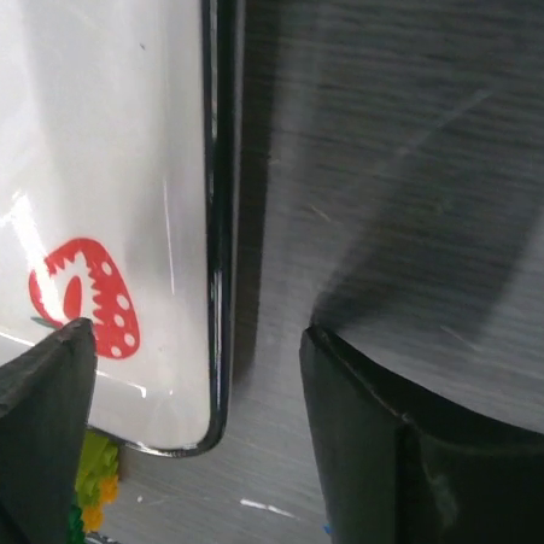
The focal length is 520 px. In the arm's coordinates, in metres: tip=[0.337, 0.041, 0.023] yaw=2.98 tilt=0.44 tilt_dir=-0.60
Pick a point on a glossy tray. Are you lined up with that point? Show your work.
Glossy tray: at (4, 118)
Spot straight below the gripper: (206, 316)
Offset right in the picture ≈ -0.060 m
Offset up in the picture ≈ 0.051 m
Picture right, in the arm's axes = (cos(yaw), sin(yaw)) = (cos(2.98), sin(2.98)) = (-0.987, 0.161)
Picture up, in the arm's axes = (-sin(yaw), cos(yaw)) = (-0.161, -0.987)
Move = offset right × picture right + offset up × picture up = -0.060 × (-0.987, 0.161) + 0.051 × (-0.161, -0.987) = (0.051, -0.060) m
Target = tip + move = (0.337, 0.041) + (0.051, -0.060) = (0.388, -0.019) m
Length of the move = √(0.051² + (-0.060)²) = 0.079 m
Lined up (within 0.02 m)? 0.079 ≥ 0.02, so no
